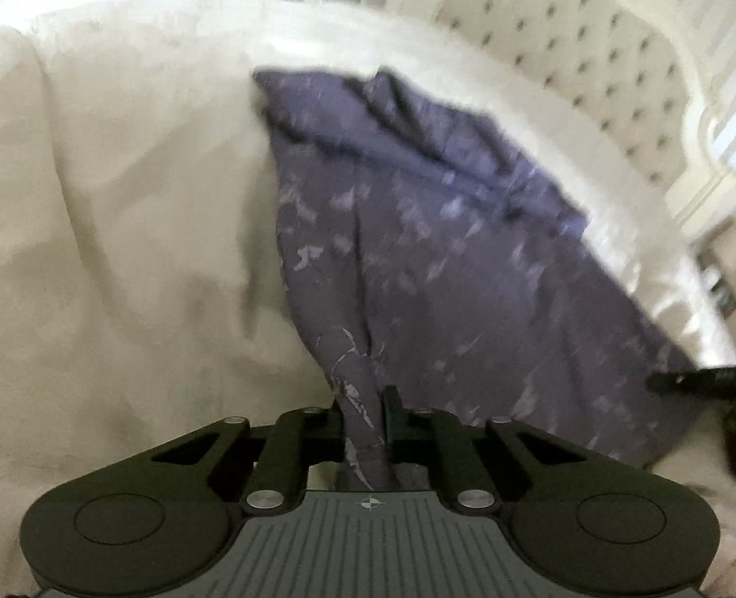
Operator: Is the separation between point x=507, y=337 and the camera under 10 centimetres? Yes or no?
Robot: No.
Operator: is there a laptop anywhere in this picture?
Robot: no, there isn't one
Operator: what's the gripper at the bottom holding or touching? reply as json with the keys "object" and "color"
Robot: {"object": "patterned cloth", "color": "dark purple-grey"}
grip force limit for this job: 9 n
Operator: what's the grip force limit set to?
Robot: the grip force limit is 9 n.
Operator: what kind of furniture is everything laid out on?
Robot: a bed
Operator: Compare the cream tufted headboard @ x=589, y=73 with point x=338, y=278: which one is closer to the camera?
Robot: Point x=338, y=278.
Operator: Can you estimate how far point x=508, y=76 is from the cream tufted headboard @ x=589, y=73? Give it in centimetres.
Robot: ~41.5 centimetres.
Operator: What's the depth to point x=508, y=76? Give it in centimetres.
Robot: ~106.0 centimetres.
